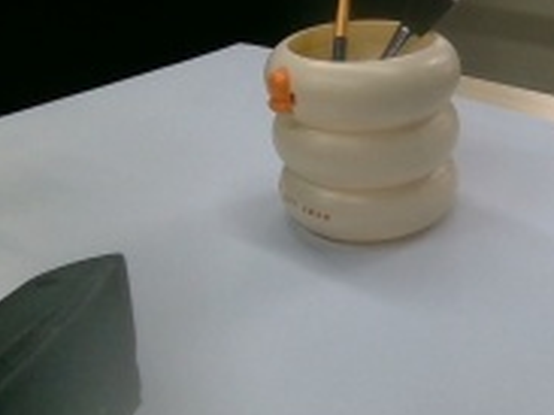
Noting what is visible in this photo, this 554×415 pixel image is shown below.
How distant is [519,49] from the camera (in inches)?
63.81

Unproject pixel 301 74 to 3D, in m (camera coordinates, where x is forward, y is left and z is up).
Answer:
(0.320, -0.013, 0.064)

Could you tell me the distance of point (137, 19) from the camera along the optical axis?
1234 millimetres

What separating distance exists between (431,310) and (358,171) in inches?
3.07

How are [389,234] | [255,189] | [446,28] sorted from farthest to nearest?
[446,28]
[255,189]
[389,234]

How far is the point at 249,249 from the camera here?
36.5 cm

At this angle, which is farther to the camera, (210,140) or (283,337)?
(210,140)

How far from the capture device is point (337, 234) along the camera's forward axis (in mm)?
348

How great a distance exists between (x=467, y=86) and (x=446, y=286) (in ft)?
1.162

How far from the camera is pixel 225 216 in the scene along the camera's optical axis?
15.76 inches

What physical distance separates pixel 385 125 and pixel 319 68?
0.042 meters

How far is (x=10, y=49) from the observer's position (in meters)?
1.140

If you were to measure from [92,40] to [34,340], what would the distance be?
1205mm

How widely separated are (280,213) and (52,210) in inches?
5.70

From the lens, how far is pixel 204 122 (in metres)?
0.541

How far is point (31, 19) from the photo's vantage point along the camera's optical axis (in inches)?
45.05

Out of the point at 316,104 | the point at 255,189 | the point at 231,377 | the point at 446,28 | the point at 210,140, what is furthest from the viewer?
the point at 446,28

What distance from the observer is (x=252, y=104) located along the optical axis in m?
0.566

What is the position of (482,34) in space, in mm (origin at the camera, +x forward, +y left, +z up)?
(1683, -543, 457)

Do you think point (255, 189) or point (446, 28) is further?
point (446, 28)

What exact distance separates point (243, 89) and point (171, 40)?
2.383 ft

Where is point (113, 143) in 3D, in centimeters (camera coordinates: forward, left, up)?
(52.3, 11.9, 4.7)

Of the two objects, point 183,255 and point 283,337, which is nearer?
point 283,337
